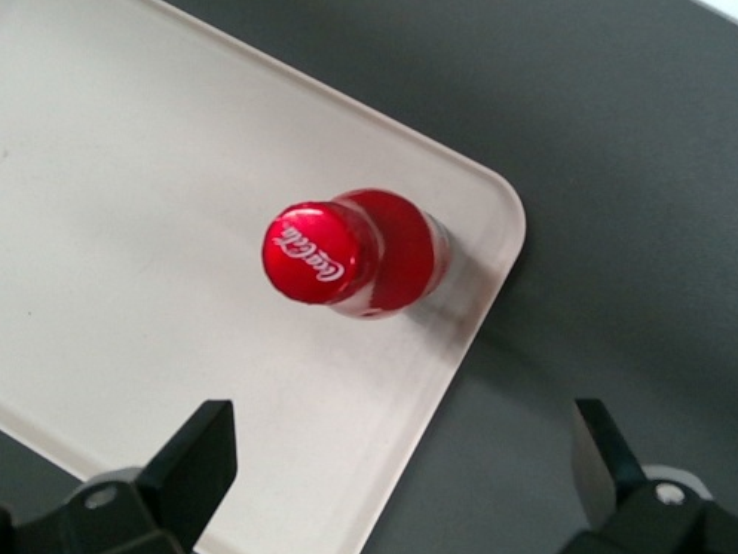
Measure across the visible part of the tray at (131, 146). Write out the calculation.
Physical size ≈ 27.5 cm
Edges: (61, 465), (271, 59)
Size in pixels = sqrt((271 - 61)^2 + (465 - 59)^2) = 457 px
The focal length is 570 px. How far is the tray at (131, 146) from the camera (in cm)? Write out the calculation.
Distance from the camera = focal length * physical size / size in pixels = 570 * 27.5 / 457 = 34.3 cm
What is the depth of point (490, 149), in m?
0.34
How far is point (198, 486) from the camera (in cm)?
12.1
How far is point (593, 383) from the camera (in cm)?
32.4
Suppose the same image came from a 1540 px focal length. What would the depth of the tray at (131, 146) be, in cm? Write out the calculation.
Distance from the camera = focal length * physical size / size in pixels = 1540 * 27.5 / 457 = 92.7 cm
